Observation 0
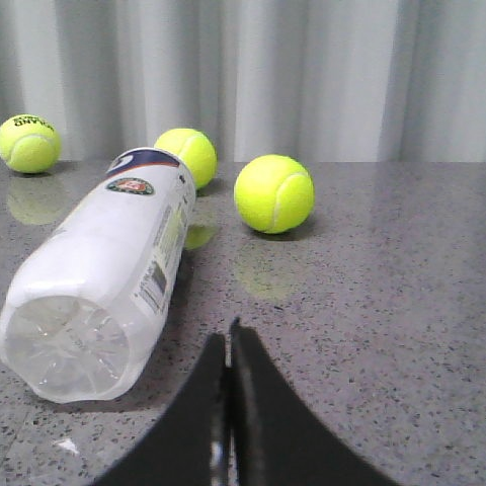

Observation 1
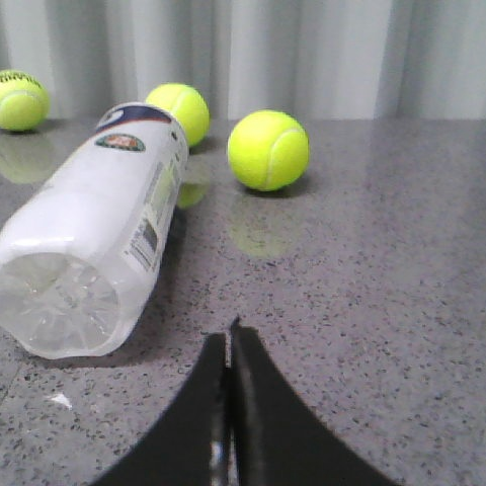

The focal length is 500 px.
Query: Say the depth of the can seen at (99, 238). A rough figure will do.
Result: about 211 mm
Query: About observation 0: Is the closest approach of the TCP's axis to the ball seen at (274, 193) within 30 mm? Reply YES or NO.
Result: NO
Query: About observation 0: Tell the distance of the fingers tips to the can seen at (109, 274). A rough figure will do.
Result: about 116 mm
